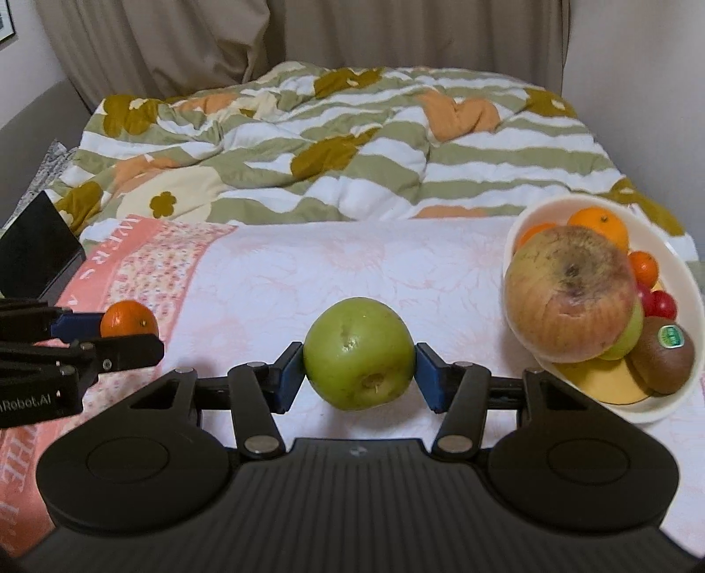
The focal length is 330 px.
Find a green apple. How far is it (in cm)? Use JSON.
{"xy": [358, 349], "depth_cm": 11.8}
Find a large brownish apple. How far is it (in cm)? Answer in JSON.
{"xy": [569, 289], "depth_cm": 12.3}
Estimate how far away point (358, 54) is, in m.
1.101
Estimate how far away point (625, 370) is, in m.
0.170
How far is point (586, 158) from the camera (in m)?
0.593
